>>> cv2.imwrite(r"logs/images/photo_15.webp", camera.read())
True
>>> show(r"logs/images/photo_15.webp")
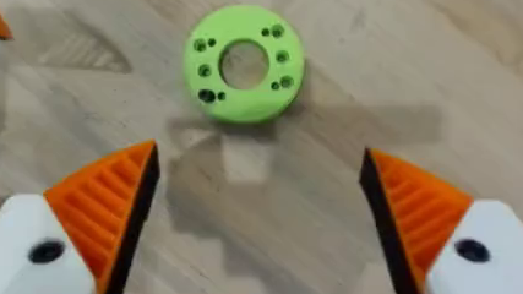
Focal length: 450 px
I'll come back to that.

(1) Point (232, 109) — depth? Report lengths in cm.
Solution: 32.6
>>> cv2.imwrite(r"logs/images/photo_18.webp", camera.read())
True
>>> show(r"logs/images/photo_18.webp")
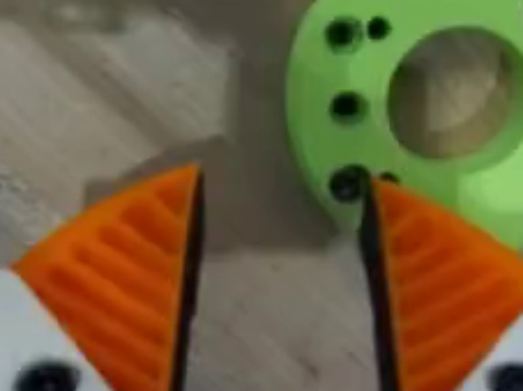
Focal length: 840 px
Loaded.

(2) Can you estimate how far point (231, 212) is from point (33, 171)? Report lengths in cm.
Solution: 5.5
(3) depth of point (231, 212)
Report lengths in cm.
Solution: 23.3
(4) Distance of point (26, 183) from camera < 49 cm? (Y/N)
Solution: Y
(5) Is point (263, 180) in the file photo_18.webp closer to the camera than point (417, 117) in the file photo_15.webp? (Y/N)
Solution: Y
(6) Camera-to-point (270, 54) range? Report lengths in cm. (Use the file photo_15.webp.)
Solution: 32.7
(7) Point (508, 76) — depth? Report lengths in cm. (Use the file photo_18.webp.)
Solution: 22.5
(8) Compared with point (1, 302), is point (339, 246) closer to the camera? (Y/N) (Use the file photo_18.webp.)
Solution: N
